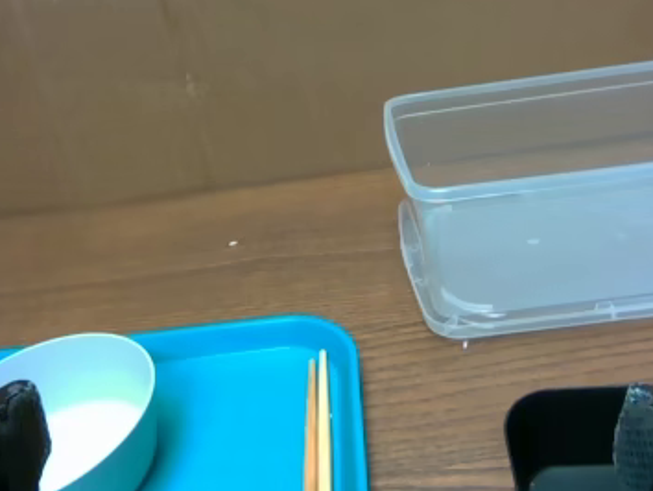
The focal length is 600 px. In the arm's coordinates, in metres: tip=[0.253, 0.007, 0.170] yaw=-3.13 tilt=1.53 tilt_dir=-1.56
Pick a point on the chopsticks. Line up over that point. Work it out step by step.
Chopsticks: at (318, 431)
Spot straight below the gripper: below the picture
Error right in the picture ≈ -0.032 m
Error up in the picture ≈ 0.161 m
Picture right, in the arm's axes = (cos(yaw), sin(yaw)) = (cos(-3.13), sin(-3.13)) = (-1.000, -0.012)
Picture up, in the arm's axes = (-sin(yaw), cos(yaw)) = (0.012, -1.000)
Move = error right * picture right + error up * picture up = -0.032 * (-1.000, -0.012) + 0.161 * (0.012, -1.000) = (0.034, -0.161) m
New position = tip + move = (0.253, 0.007) + (0.034, -0.161) = (0.287, -0.154) m
Distance to move = sqrt(0.034^2 + (-0.161)^2) = 0.165 m
Lined up already (within 0.02 m)? 0.165 >= 0.02, so no
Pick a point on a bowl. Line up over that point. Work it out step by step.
Bowl: at (69, 401)
Spot straight below the gripper: below the picture
Error right in the picture ≈ -0.185 m
Error up in the picture ≈ 0.197 m
Picture right, in the arm's axes = (cos(yaw), sin(yaw)) = (cos(-3.13), sin(-3.13)) = (-1.000, -0.012)
Picture up, in the arm's axes = (-sin(yaw), cos(yaw)) = (0.012, -1.000)
Move = error right * picture right + error up * picture up = -0.185 * (-1.000, -0.012) + 0.197 * (0.012, -1.000) = (0.187, -0.195) m
New position = tip + move = (0.253, 0.007) + (0.187, -0.195) = (0.440, -0.188) m
Distance to move = sqrt(0.187^2 + (-0.195)^2) = 0.270 m
Lined up already (within 0.02 m)? 0.270 >= 0.02, so no
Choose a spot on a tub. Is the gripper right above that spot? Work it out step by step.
Tub: at (650, 181)
Spot straight below the gripper: below the picture
Error right in the picture ≈ 0.165 m
Error up in the picture ≈ 0.228 m
Picture right, in the arm's axes = (cos(yaw), sin(yaw)) = (cos(-3.13), sin(-3.13)) = (-1.000, -0.012)
Picture up, in the arm's axes = (-sin(yaw), cos(yaw)) = (0.012, -1.000)
Move = error right * picture right + error up * picture up = 0.165 * (-1.000, -0.012) + 0.228 * (0.012, -1.000) = (-0.162, -0.230) m
New position = tip + move = (0.253, 0.007) + (-0.162, -0.230) = (0.091, -0.223) m
Distance to move = sqrt((-0.162)^2 + (-0.230)^2) = 0.281 m
Lined up (within 0.02 m)? 0.281 >= 0.02, so no
